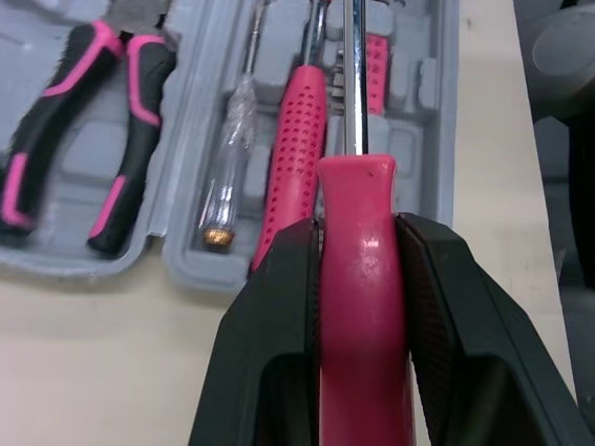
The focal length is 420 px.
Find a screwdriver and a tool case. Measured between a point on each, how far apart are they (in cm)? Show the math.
Screwdriver: at (226, 186), depth ≈ 18.2 cm
Tool case: at (37, 5), depth ≈ 19.5 cm
Gap in the image plane ≈ 12.7 cm
Depth gap = 19.5 - 18.2 = 1.3 cm
Distance = √(gap in the image plane² + depth gap²) = √(12.7² + 1.3²) = 12.8 cm
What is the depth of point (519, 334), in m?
0.061
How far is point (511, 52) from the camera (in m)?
0.239
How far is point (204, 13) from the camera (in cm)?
20.2
